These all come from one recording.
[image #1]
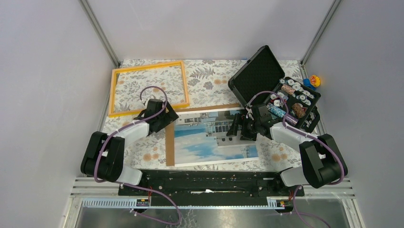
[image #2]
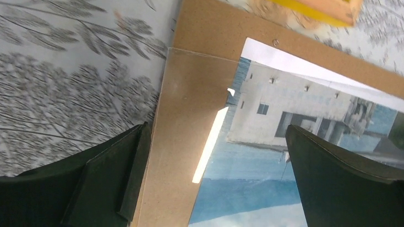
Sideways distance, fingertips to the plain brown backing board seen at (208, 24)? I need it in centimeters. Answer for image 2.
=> 0.7 centimetres to the left.
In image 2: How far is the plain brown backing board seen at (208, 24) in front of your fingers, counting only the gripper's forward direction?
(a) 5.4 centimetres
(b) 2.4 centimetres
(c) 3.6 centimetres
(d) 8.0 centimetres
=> a
